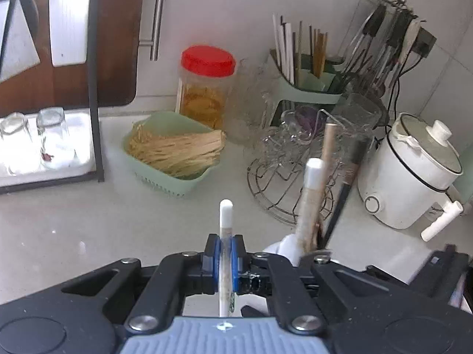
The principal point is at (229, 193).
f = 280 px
What is the 3D position of the red-lidded jar relative to the camera, given as x, y, z in mm with axes x right, y down, z forward?
=> -30, -165, 413
Along the camera axes (x right, y down, z forward), how far is the white cooker from the camera in each direction? Give signed values in mm.
=> 317, -7, 402
